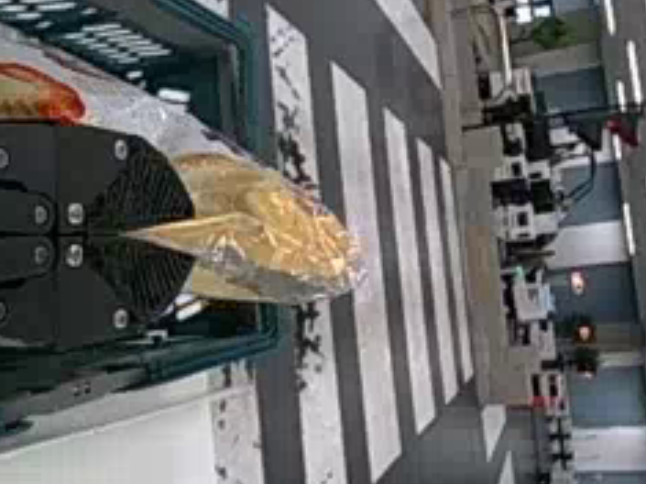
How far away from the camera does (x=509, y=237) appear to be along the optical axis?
8.953 meters

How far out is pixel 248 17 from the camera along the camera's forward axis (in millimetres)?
2412

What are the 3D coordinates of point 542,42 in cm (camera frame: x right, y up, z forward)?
(544.5, 493.5, 1418.1)

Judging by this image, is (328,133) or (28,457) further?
(328,133)

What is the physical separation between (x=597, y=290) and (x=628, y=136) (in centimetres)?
893.5

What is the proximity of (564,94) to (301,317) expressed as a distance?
45.006 feet

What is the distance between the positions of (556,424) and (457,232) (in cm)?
938.1

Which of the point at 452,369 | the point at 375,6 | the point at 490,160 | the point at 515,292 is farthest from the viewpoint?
the point at 515,292

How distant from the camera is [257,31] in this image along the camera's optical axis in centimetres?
245.3

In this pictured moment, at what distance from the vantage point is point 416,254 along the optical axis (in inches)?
176.80

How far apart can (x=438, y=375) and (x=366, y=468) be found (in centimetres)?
185.5

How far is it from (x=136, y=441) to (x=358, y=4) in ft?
12.388

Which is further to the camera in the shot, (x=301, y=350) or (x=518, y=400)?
(x=518, y=400)

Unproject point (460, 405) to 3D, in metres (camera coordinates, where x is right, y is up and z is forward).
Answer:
(1.257, -1.488, 5.337)

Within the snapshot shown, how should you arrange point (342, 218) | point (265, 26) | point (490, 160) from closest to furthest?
1. point (265, 26)
2. point (342, 218)
3. point (490, 160)

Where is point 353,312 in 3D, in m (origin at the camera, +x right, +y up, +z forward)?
(0.166, -0.363, 3.103)

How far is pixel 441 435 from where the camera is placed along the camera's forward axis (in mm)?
4552

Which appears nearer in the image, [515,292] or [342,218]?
[342,218]

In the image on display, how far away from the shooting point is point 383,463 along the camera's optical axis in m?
3.245

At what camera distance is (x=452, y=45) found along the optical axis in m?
6.523

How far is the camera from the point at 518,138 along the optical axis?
28.644ft

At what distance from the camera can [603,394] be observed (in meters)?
13.823

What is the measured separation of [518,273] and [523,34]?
8.168 m
